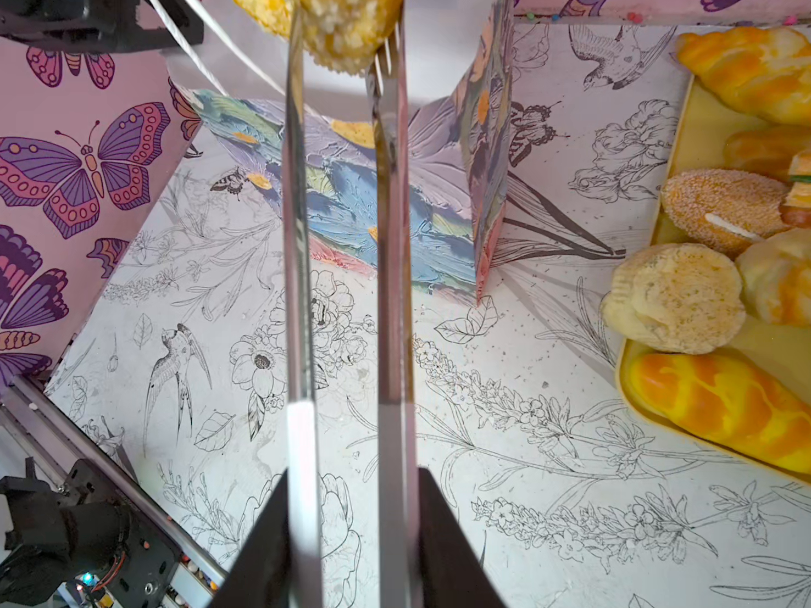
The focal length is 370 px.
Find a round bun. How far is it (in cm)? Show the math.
Position in the image: (673, 305)
Edges: (674, 244), (674, 351)
Span in pixels = 351 - 244 = 107 px
Real span ~ 7.7 cm
Depth = focal length * real span / span in pixels = 370 * 7.7 / 107 = 26.6 cm
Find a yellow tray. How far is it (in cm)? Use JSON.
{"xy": [787, 350], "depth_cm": 29.3}
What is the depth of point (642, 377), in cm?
29.4
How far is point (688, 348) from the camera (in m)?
0.28
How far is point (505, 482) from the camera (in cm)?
32.8
